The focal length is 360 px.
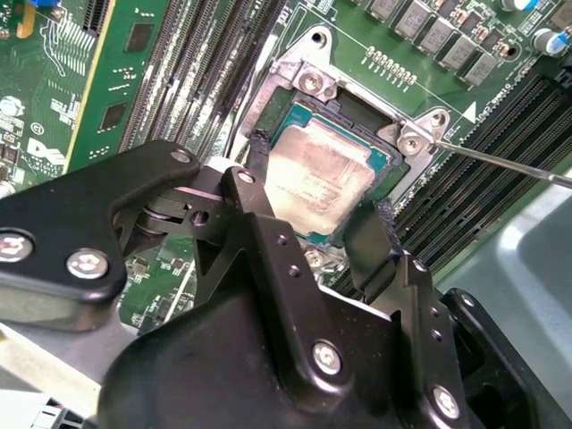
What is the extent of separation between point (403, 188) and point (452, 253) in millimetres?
47

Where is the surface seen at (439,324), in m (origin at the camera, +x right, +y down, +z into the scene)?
(0.040, 0.029, 0.092)

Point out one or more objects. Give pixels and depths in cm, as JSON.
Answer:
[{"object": "cpu", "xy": [322, 183], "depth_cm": 14.8}]

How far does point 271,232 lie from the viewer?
8.6 cm

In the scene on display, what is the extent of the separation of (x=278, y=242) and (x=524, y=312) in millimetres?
118

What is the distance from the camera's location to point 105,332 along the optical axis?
0.205ft

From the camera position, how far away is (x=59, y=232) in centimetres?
6.4

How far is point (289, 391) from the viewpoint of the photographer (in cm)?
6.1

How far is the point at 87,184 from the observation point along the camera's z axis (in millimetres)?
77

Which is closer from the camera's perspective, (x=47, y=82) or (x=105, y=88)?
(x=105, y=88)

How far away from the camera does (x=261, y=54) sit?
12.7 centimetres

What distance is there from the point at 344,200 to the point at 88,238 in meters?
0.11

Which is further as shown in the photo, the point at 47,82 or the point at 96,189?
the point at 47,82

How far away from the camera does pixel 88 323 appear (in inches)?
2.38

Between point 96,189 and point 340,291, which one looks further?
point 340,291

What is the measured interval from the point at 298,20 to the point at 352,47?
2.1 centimetres

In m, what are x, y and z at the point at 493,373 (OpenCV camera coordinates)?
(0.057, 0.044, 0.096)

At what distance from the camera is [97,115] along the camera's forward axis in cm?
11.6
